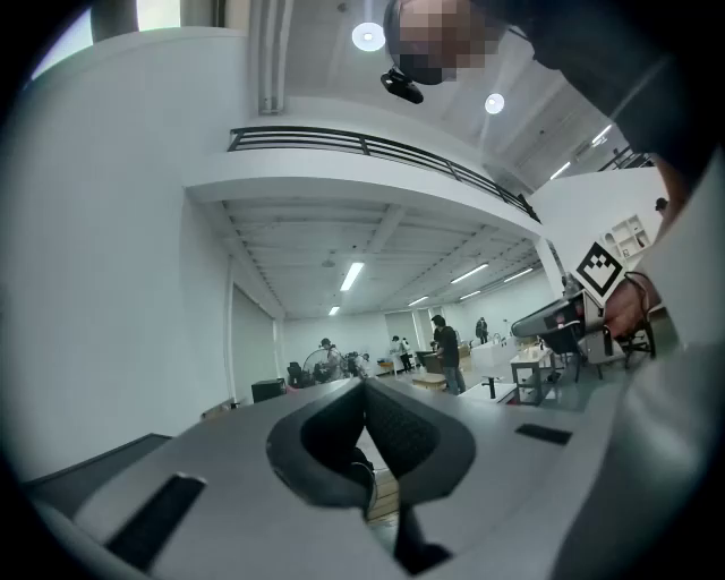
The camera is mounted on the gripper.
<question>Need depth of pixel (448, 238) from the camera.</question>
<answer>Somewhere near 2.93 m.</answer>
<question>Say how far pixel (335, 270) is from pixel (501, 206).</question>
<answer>About 3.22 m.</answer>
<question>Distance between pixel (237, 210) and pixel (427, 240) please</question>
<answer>The distance is about 2.95 m.</answer>
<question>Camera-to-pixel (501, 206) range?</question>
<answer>It's about 2.11 m away.</answer>
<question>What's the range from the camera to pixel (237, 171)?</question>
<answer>It's about 1.05 m away.</answer>
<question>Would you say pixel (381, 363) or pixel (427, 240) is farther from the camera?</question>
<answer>Looks like pixel (381, 363).</answer>
